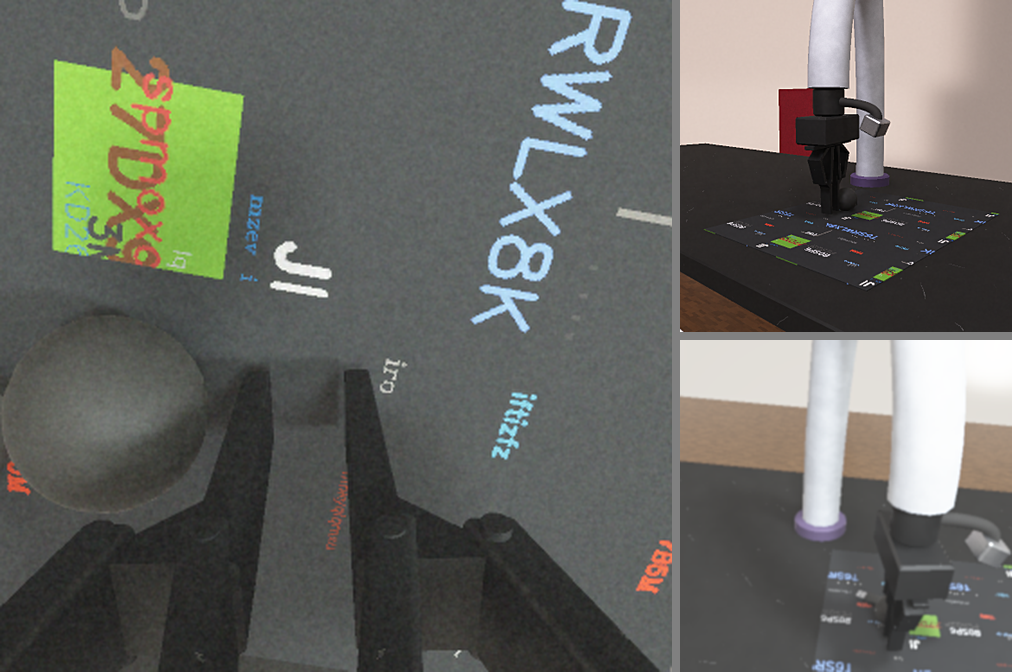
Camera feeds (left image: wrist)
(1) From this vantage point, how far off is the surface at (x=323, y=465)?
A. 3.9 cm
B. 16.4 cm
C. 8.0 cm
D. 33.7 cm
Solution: B. 16.4 cm
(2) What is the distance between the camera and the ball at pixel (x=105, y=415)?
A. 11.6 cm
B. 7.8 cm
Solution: A. 11.6 cm
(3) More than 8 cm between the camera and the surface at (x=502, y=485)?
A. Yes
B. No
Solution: A. Yes
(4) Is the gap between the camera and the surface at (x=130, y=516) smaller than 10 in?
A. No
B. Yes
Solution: B. Yes
